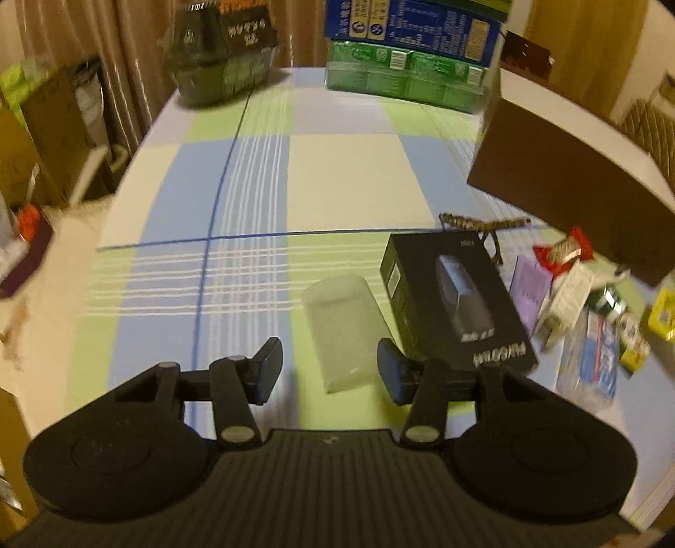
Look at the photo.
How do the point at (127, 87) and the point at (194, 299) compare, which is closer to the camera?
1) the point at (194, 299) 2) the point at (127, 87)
1
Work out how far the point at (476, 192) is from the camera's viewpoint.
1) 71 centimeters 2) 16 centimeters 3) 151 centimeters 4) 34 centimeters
4
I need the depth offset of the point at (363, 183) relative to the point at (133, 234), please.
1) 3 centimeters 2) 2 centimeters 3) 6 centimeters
3
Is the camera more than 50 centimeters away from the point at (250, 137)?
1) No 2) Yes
1
